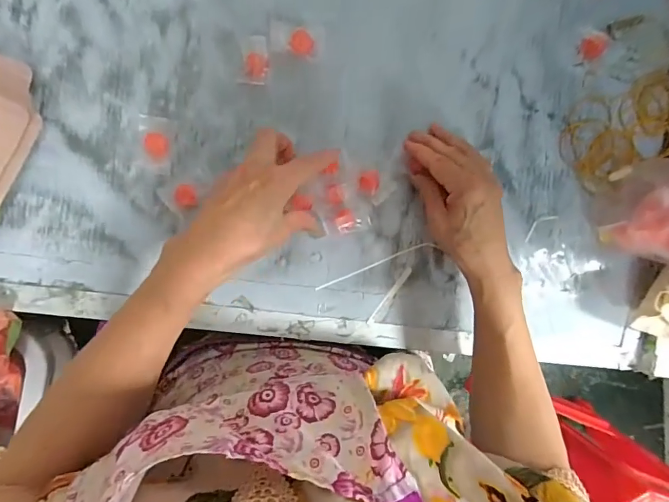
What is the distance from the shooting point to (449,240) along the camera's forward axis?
36.5 centimetres

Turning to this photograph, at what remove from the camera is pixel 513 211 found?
429 mm

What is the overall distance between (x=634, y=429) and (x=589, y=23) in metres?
1.280

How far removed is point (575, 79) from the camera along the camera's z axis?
1.392ft

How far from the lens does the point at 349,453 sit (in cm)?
23.8

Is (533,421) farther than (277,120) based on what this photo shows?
No

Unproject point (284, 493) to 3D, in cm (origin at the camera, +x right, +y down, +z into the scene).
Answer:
(-2.6, 12.8, 21.6)

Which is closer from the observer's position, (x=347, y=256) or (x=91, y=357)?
(x=91, y=357)

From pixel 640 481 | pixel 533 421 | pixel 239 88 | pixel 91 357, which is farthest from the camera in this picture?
pixel 640 481

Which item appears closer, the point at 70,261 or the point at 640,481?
the point at 70,261

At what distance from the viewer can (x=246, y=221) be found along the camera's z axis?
30.0 cm

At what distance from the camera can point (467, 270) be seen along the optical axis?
359mm

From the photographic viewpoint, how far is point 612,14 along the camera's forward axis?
42.0 cm

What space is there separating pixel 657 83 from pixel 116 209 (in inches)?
22.20

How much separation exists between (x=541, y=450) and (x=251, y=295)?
28.9cm

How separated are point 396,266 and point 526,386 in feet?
0.520

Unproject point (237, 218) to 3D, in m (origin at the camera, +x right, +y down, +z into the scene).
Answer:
(-0.071, -0.024, 0.298)

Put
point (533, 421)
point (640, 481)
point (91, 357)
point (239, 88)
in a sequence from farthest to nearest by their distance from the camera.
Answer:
point (640, 481) > point (239, 88) > point (533, 421) > point (91, 357)

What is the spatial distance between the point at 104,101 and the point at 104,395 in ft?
0.858

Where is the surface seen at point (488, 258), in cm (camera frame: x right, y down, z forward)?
(13.3, 0.6, 35.1)

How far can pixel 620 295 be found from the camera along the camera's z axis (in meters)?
0.452

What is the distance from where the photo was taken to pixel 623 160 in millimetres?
428

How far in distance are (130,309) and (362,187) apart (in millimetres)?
232
